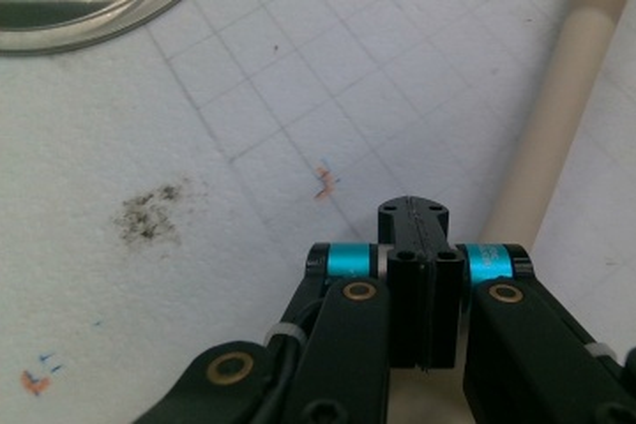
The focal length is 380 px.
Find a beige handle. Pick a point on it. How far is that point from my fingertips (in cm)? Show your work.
Where the fingertips would meet: at (405, 237), depth ≈ 11.4 cm
Beige handle: at (514, 221), depth ≈ 9.8 cm
Forward = object depth - fingertip depth = 9.8 - 11.4 = -1.6 cm
Right of the fingertips ≈ 2.7 cm
Down from the fingertips ≈ -0.5 cm
Distance = √(forward² + right² + down²) = √((-1.6)² + 2.7² + (-0.5)²) = 3.2 cm
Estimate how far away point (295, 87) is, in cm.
12.9
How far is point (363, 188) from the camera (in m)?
0.118
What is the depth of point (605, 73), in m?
0.127
